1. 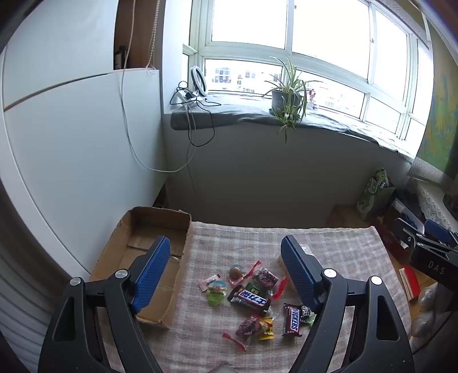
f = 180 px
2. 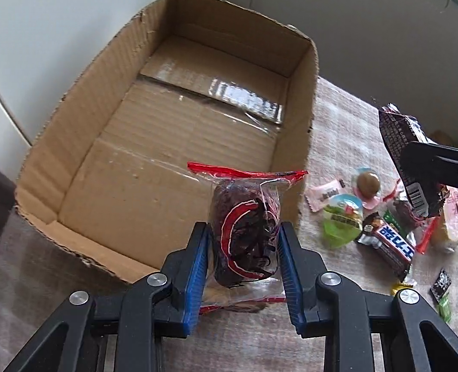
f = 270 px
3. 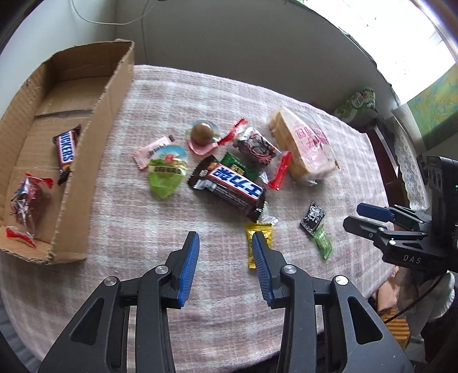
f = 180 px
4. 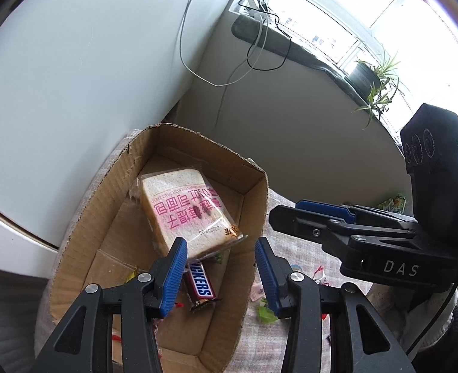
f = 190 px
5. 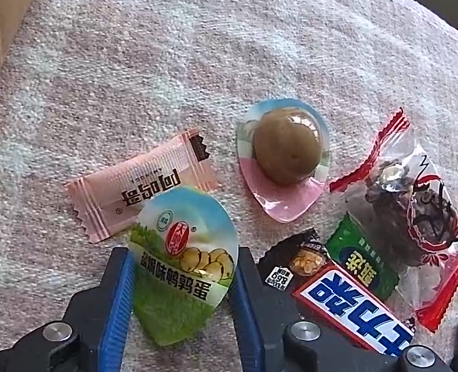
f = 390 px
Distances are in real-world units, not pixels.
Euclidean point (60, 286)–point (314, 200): 0.101m
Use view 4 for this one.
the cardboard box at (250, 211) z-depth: 0.244m
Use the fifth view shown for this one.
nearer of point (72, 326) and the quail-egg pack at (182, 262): point (72, 326)
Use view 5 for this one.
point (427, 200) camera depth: 0.143m
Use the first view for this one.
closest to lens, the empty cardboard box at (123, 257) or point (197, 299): point (197, 299)
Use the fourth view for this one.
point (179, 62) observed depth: 0.333m
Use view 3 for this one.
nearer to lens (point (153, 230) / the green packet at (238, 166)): point (153, 230)
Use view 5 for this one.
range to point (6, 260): 0.106m
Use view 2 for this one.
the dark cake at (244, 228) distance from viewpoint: 0.100m
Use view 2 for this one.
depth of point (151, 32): 0.228m
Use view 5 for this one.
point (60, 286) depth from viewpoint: 0.111m
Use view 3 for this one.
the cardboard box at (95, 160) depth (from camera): 0.130m
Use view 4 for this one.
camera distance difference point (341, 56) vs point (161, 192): 0.701m
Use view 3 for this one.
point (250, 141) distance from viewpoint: 0.190m
